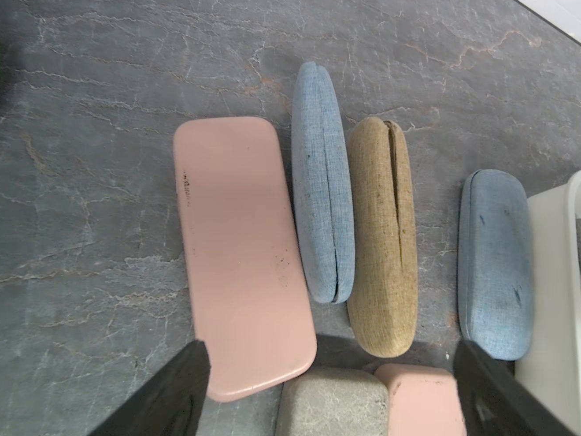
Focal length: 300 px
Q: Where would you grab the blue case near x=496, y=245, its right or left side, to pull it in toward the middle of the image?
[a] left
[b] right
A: a
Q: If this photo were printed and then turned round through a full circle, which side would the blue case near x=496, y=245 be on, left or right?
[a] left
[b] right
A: b
